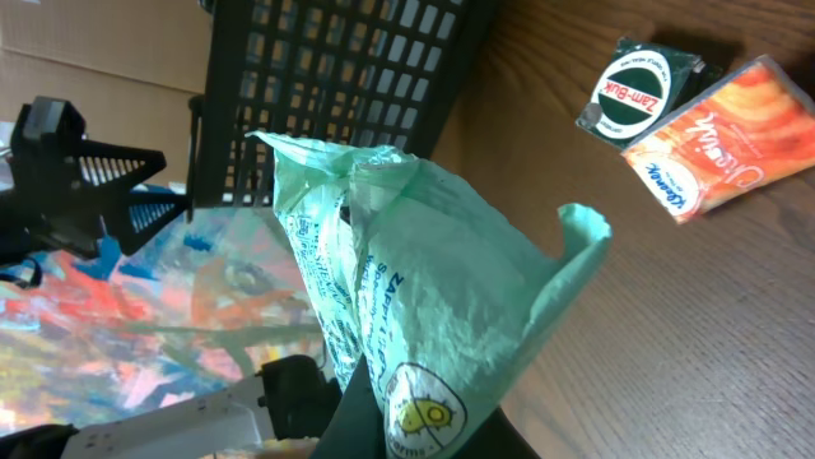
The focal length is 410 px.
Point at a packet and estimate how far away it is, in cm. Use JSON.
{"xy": [734, 140], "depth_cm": 19.4}
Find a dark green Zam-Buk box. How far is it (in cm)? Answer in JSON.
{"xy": [655, 75], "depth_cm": 24.7}
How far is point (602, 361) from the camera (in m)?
0.284
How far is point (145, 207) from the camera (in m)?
0.411
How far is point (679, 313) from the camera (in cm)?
24.2
